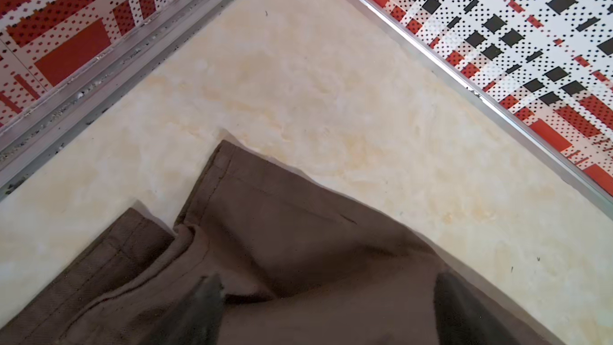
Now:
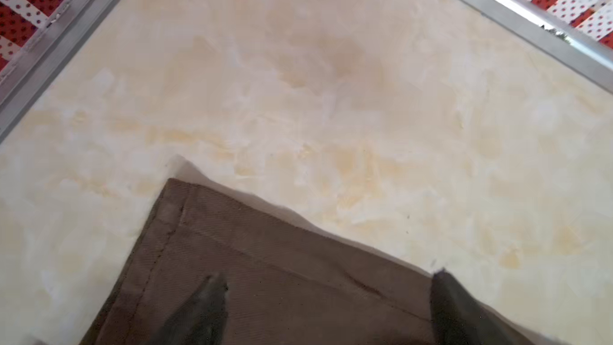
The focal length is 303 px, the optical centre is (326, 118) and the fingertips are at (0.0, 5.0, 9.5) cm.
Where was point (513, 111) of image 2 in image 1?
[449, 130]
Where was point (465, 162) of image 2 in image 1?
[421, 156]
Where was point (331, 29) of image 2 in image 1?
[344, 62]
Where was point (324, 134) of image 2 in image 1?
[338, 123]
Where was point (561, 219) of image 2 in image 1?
[476, 199]
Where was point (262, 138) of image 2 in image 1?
[299, 119]
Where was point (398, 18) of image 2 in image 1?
[384, 64]
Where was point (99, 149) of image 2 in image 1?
[195, 107]
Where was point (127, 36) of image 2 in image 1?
[217, 41]
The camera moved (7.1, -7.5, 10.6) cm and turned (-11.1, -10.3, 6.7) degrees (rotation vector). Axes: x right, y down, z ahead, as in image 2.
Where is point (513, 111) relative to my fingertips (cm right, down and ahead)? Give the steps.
Match in image 1: (449, 130)
Lens distortion: small
Without the rotation = (449, 130) rotated by (11.1, 10.3, -6.7) degrees = (518, 49)
Shift in y = 49 - 111 = -62 px
Pixels from centre = 49 - 118 = -69 px
Depth = (focal length * move down - pixels from centre * move ahead) / shift = (303 * (-7.5) - (-69) * 10.6) / (-62) = (-2272.5 - (-731.4)) / (-62) = -1541.1 / (-62) = 24.9 cm
Right of the camera = (x - centre x) * depth / focal length = (513 - 326) * 24.9 / 303 = 15.4 cm
Down from the camera = (y - centre y) * depth / focal length = (111 - 118) * 24.9 / 303 = -0.6 cm
From the fingertips = (right, down, depth) - fingertips = (15.4, -0.6, 24.9) - (0.0, 5.0, 9.5) = (15.4, -5.6, 15.4) cm
If I closed now, would that point be between the fingertips? no
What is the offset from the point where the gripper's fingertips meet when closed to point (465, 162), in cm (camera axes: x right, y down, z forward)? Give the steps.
Match in image 1: (421, 156)
Lens distortion: small
Without the rotation = (421, 156) rotated by (11.1, 10.3, -6.7) degrees = (486, 82)
Shift in y = 82 - 162 = -80 px
Pixels from centre = 82 - 118 = -36 px
Depth = (focal length * move down - pixels from centre * move ahead) / shift = (303 * (-7.5) - (-36) * 10.6) / (-80) = (-2272.5 - (-381.6)) / (-80) = -1890.9 / (-80) = 23.6 cm
Right of the camera ~ 10.8 cm
Down from the camera ~ 3.2 cm
From the fingertips = (right, down, depth) - fingertips = (10.8, 3.2, 23.6) - (0.0, 5.0, 9.5) = (10.8, -1.8, 14.1) cm
If I closed now, would that point be between the fingertips? no
